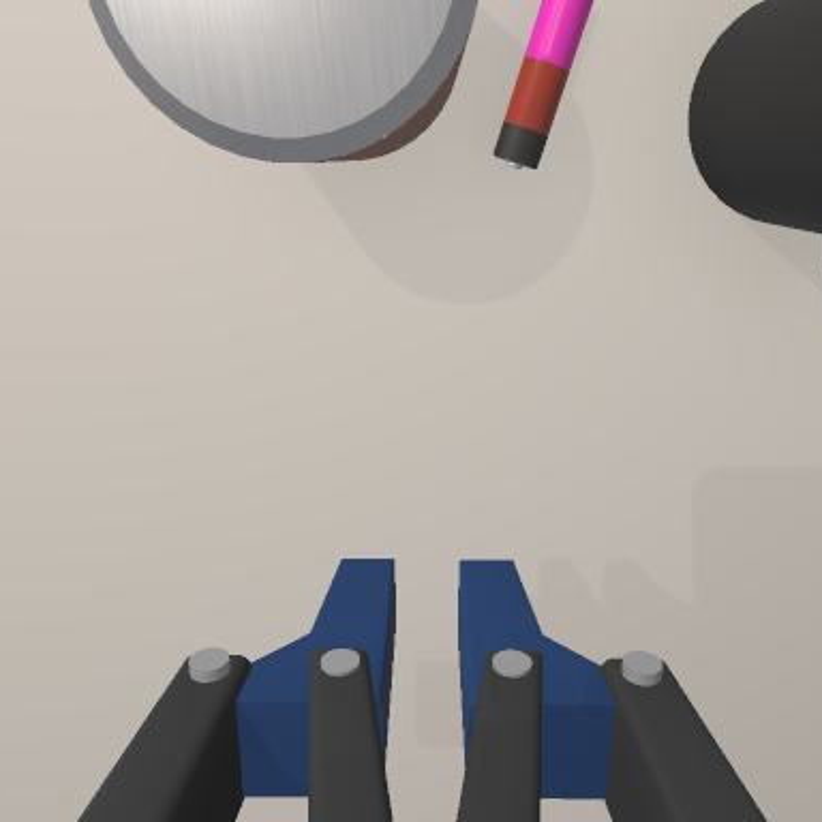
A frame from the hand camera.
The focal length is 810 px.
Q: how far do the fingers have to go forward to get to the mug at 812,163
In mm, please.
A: 73 mm
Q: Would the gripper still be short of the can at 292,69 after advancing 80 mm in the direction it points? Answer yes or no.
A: no
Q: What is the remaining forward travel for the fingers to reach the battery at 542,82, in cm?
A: 14.2 cm
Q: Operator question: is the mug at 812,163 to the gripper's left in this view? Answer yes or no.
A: no
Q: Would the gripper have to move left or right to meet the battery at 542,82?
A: right
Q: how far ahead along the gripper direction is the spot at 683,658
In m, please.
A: 0.154 m
